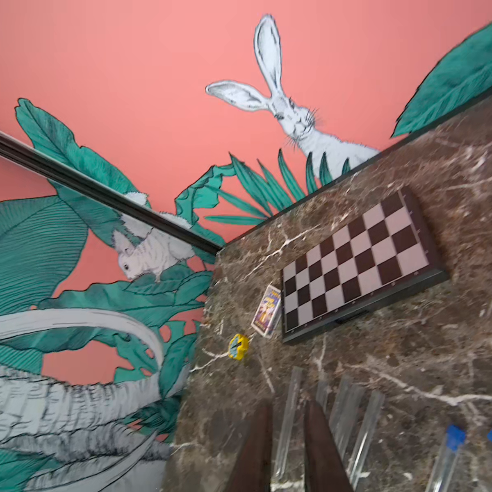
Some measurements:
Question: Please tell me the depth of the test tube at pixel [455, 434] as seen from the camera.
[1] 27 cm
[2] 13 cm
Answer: [1]

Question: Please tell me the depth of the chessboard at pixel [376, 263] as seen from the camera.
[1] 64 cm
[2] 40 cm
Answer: [2]

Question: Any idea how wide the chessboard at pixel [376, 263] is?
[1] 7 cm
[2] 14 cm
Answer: [2]

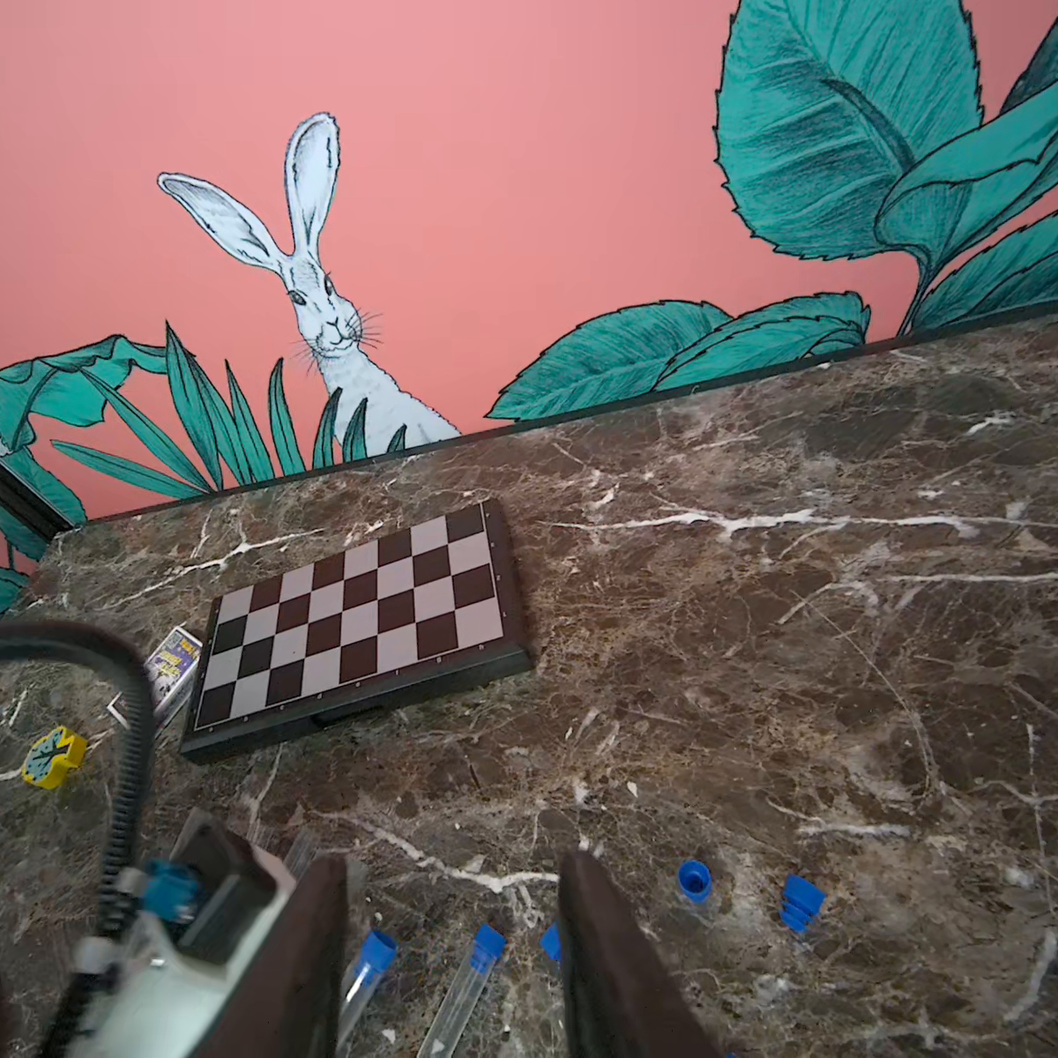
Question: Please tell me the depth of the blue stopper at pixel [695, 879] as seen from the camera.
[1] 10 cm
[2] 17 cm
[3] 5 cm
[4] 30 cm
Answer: [4]

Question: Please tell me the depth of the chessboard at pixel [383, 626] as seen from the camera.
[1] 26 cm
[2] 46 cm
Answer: [2]

